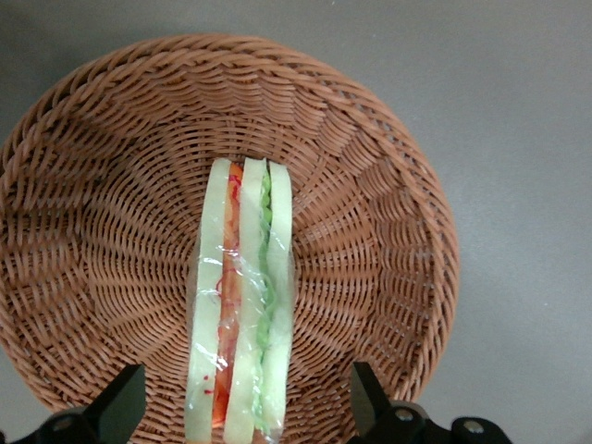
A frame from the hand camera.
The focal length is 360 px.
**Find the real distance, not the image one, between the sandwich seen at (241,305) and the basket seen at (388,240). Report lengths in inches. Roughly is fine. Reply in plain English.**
About 4 inches.

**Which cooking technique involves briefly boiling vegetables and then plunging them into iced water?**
Blanching

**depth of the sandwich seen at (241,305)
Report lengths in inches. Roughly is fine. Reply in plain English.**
It's about 7 inches away.

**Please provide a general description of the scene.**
A sandwich in clear wrapping rests inside a round, brown woven basket. The basket sits on a plain grey surface, and two dark gripper fingers are visible at the lower edge of the photo.

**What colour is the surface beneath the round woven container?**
The surface is grey.

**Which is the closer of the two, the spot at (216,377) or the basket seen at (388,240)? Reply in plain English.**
I'd say the spot at (216,377).

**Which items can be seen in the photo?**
The photo shows a wrapped sandwich, a woven basket and the two dark fingers of a gripper.

